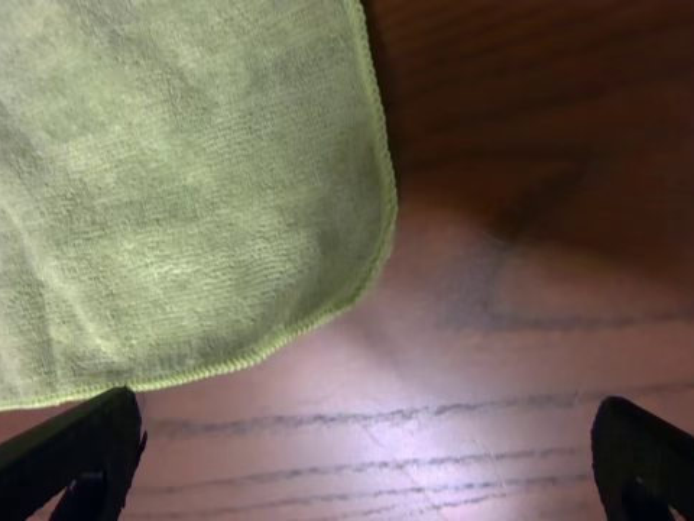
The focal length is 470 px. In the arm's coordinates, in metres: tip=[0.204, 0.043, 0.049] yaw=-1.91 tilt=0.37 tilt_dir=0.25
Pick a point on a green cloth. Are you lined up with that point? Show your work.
Green cloth: pixel (151, 200)
Spot straight below the gripper: (403, 343)
Gap right in the picture: about -0.090 m
Gap up in the picture: about 0.046 m
Picture right, in the arm's axes = (cos(yaw), sin(yaw)) = (cos(-1.91), sin(-1.91)) = (-0.333, -0.943)
Picture up, in the arm's axes = (-sin(yaw), cos(yaw)) = (0.943, -0.333)
Move = gap right * picture right + gap up * picture up = -0.090 * (-0.333, -0.943) + 0.046 * (0.943, -0.333) = (0.073, 0.070) m
New position = tip + move = (0.204, 0.043) + (0.073, 0.070) = (0.277, 0.113) m
Length of the move = sqrt(0.073^2 + 0.070^2) = 0.101 m
Lined up (within 0.02 m)? 0.101 >= 0.02, so no
